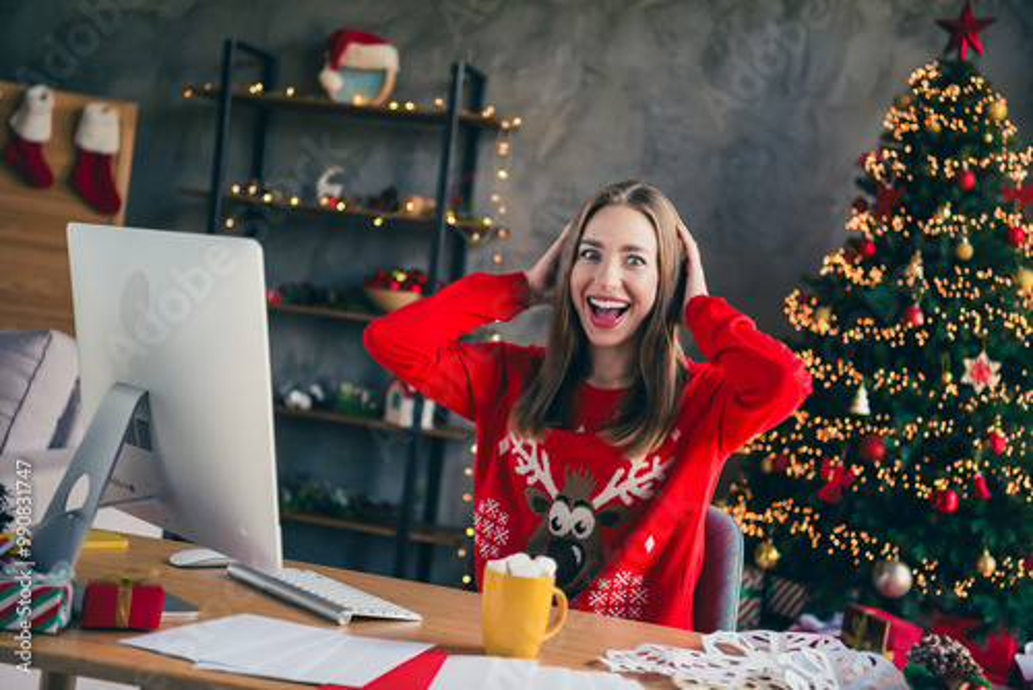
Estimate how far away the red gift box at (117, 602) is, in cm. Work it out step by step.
Opposite edges: (82, 604), (163, 606)
Physical size ≈ 8.4 cm
Size in the image = √((163 − 82)² + (606 − 604)²) = 81 px
Focal length ≈ 960 px
Depth = focal length × physical size ÷ size in the image = 960 × 8.4 ÷ 81 = 99.6 cm
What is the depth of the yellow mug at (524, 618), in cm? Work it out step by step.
Opposite edges: (523, 576), (523, 659)
Physical size ≈ 8.8 cm
Size in the image = 659 − 576 = 83 px
Depth = focal length × physical size ÷ size in the image = 960 × 8.8 ÷ 83 = 101.8 cm
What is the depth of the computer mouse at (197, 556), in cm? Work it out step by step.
Opposite edges: (168, 562), (234, 561)
Physical size ≈ 8.8 cm
Size in the image = √((234 − 168)² + (562 − 561)²) = 66 px
Depth = focal length × physical size ÷ size in the image = 960 × 8.8 ÷ 66 = 128.0 cm
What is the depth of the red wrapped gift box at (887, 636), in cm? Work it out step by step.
Opposite edges: (844, 607), (920, 640)
Physical size ≈ 16.3 cm
Size in the image = √((920 − 844)² + (640 − 607)²) = 83 px
Depth = focal length × physical size ÷ size in the image = 960 × 16.3 ÷ 83 = 188.5 cm
